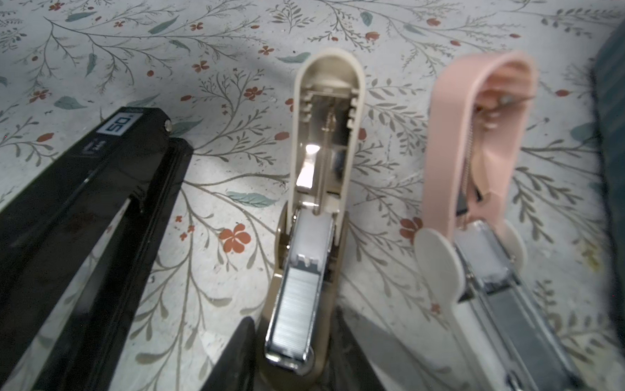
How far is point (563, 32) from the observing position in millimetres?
194

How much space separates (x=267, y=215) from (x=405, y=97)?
118 millimetres

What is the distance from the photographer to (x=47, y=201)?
7.6 cm

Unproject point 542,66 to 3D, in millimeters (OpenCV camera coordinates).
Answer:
(156, -82, 176)

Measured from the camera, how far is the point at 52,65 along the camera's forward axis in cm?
19.5

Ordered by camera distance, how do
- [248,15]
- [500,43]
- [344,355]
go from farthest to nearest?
[248,15], [500,43], [344,355]

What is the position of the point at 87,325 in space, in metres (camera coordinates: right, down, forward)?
(-0.094, 0.051, 0.093)

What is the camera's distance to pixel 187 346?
3.77 inches

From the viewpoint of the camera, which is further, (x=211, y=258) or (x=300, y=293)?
(x=211, y=258)

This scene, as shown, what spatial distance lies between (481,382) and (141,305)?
0.14 metres

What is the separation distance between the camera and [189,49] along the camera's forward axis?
7.87 inches

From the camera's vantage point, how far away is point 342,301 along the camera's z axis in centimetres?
10.5

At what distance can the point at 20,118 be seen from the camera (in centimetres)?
16.3

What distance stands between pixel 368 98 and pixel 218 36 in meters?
0.15

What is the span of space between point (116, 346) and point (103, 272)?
0.101 feet

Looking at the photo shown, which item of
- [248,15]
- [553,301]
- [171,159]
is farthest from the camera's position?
[248,15]

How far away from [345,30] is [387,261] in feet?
0.61

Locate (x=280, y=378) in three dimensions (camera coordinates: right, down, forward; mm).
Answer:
(-12, 61, 85)

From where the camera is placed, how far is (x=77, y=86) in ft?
0.59

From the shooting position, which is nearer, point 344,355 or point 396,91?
point 344,355

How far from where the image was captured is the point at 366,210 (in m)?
0.12

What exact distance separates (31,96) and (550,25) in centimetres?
41.4

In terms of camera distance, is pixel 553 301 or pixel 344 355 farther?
pixel 553 301
